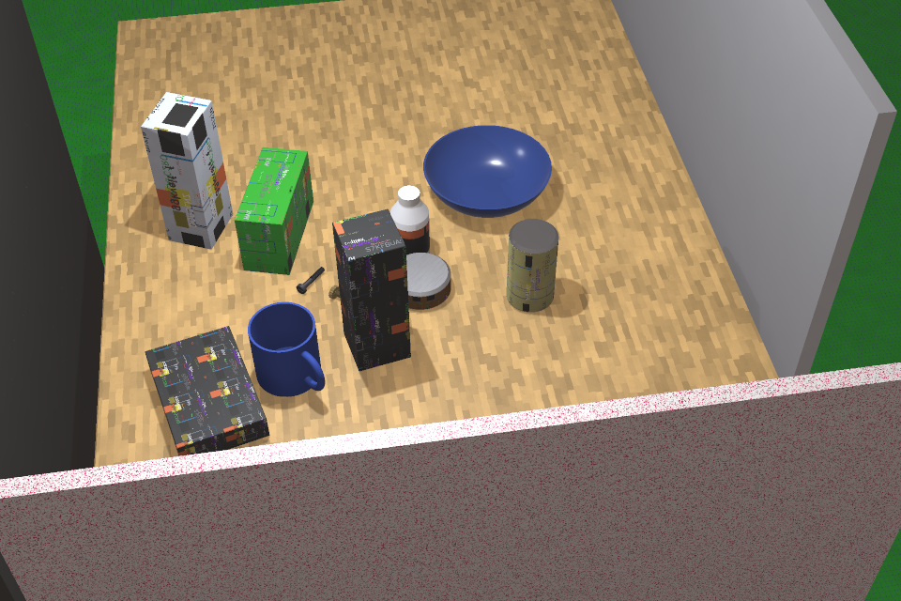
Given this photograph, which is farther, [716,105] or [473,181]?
[473,181]

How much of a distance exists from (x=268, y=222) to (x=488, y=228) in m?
0.331

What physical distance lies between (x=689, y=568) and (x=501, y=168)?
29.62 inches

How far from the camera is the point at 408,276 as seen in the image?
5.425ft

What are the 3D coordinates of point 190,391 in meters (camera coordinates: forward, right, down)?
(1.517, -0.329, 0.114)

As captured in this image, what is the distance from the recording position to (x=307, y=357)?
1.499 meters

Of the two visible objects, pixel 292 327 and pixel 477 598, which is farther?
pixel 292 327

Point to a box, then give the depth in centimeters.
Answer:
(274, 210), 165.0 centimeters

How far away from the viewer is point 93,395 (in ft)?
7.539

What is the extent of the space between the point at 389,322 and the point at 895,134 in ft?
7.034

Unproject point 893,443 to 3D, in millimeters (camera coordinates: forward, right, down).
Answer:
(1191, 440, 142)

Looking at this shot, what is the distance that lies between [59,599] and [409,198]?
0.720 m

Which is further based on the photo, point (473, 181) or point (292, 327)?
point (473, 181)

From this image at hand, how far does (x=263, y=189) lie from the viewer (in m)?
1.680

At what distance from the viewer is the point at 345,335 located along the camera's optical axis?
1616 millimetres

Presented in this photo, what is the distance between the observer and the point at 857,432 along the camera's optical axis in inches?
45.89

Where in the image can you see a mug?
[287, 364]

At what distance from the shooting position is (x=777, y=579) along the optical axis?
136.4 centimetres

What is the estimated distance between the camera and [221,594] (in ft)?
3.933
